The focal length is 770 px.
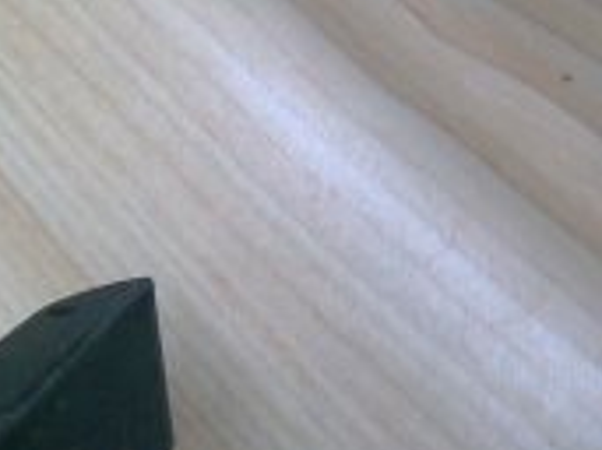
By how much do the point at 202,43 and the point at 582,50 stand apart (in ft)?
0.236

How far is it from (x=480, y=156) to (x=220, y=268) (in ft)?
0.159

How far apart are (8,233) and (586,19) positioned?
4.41 inches

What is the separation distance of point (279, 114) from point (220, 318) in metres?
0.037

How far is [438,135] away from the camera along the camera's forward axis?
134 mm

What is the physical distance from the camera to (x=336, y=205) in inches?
5.01

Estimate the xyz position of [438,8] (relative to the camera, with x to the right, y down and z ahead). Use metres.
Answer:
(0.027, -0.042, 0.147)

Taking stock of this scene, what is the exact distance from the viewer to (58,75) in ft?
0.447

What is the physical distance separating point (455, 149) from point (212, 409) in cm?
5.9

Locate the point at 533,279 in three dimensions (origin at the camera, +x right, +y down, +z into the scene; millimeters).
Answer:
(38, 9, 122)

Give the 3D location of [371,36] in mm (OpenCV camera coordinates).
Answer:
(13, -35, 142)

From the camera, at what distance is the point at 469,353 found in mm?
118

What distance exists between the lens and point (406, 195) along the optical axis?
12.8cm

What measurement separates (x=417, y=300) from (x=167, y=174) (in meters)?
0.045

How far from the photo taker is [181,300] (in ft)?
0.395

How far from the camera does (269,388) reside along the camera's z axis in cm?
11.5

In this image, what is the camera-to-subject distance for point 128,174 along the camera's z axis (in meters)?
0.128

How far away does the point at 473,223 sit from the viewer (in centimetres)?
12.5
